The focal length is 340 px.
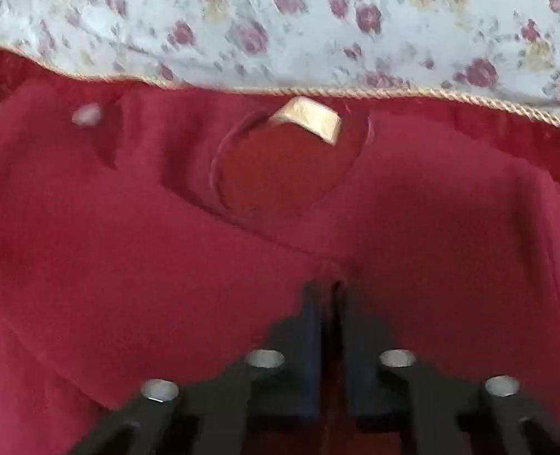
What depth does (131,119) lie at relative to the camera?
0.738ft

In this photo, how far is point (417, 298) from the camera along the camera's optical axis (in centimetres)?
12.7

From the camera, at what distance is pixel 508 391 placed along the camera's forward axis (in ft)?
0.192

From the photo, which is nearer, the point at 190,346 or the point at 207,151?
the point at 190,346

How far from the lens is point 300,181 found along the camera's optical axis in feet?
0.586

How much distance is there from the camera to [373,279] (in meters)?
0.136

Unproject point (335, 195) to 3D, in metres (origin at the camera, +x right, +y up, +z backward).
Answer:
(0.028, 0.016, -0.167)

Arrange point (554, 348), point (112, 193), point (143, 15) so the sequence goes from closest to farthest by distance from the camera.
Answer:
point (554, 348) < point (112, 193) < point (143, 15)

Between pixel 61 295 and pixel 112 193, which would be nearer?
pixel 61 295

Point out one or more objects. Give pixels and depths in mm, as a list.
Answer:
- small dark red shirt [118,242]: 163 mm

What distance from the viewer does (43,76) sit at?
13.76 inches

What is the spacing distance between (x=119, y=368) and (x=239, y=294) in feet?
0.206

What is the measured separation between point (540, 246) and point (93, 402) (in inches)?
8.45

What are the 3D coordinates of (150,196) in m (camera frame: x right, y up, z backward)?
(-0.073, 0.016, -0.182)

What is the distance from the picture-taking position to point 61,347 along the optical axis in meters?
0.127

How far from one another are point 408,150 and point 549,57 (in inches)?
5.59

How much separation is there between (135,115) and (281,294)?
6.95 inches

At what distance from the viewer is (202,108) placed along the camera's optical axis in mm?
227
